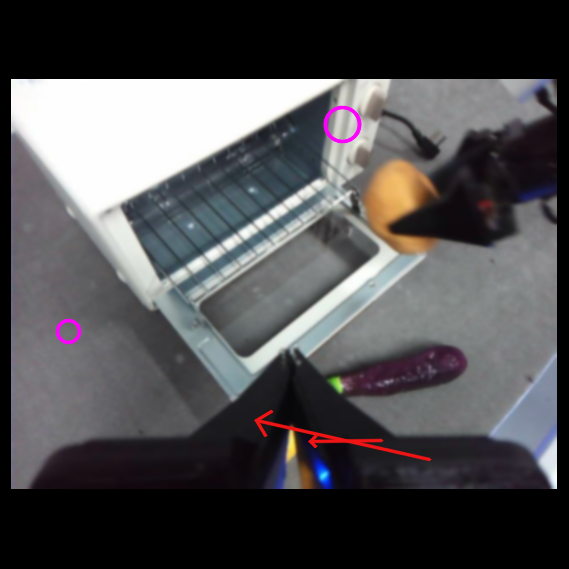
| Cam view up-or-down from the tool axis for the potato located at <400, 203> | up |
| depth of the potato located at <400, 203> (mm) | 333 |
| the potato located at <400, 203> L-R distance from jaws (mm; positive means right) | +93 |
